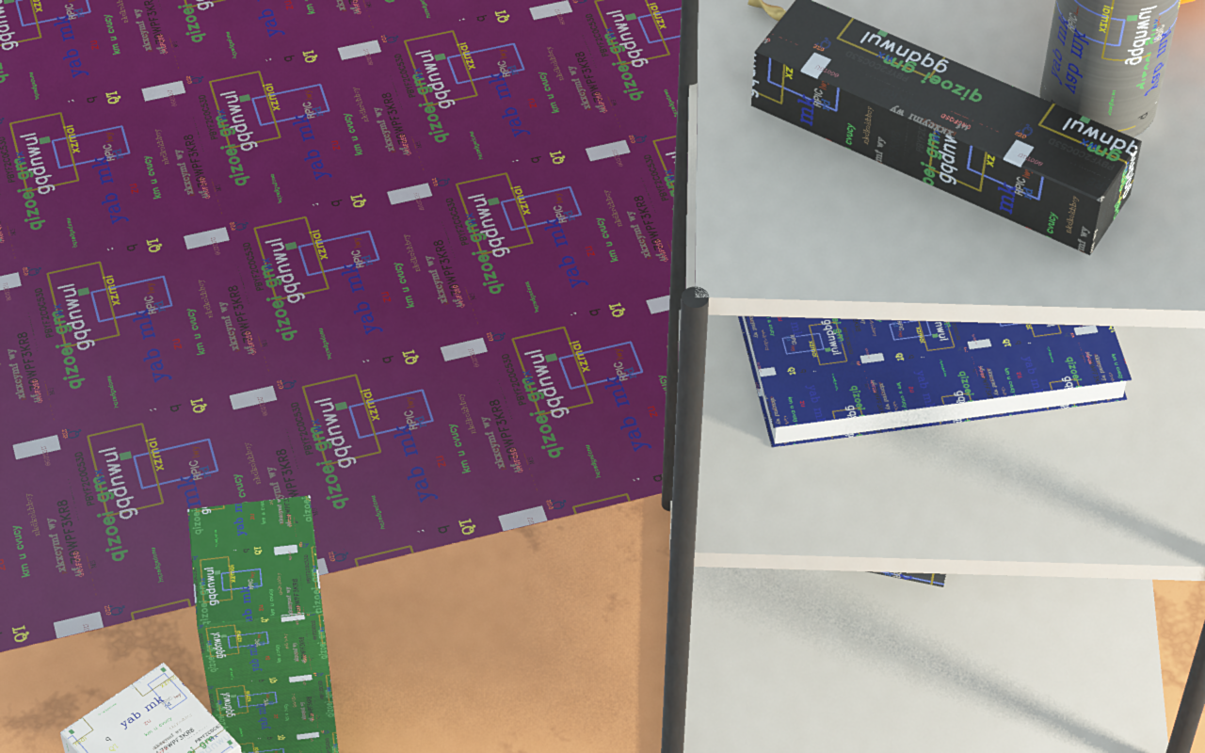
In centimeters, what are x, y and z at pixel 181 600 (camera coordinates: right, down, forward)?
(-37.5, 19.9, 275.5)

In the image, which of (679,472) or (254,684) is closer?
(679,472)

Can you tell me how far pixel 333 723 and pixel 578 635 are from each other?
7.74 inches

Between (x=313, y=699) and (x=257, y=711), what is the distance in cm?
3.3

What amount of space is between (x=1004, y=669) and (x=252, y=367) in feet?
4.484

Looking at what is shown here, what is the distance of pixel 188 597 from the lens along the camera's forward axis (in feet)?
9.045

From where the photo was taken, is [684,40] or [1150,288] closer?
[1150,288]

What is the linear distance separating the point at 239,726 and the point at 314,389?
1131mm

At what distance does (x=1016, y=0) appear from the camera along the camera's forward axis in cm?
144.7

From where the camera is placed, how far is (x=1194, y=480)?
4.974ft

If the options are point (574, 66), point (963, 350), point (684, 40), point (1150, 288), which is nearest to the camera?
point (1150, 288)

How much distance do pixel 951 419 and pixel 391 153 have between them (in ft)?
5.296

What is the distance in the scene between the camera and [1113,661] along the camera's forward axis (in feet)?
5.513

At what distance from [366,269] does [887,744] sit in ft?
4.691

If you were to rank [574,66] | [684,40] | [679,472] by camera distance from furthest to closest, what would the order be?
[574,66]
[684,40]
[679,472]

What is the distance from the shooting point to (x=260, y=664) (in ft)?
5.715

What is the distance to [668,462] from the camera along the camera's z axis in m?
1.950

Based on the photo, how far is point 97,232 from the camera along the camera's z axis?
9.904ft

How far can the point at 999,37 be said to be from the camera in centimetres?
143.2

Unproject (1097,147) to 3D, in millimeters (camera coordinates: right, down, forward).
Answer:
(214, -99, 1340)

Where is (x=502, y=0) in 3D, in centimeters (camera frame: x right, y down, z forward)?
(-10.4, -39.1, 321.8)

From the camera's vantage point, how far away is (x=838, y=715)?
165.8 centimetres

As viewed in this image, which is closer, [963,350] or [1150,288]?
[1150,288]
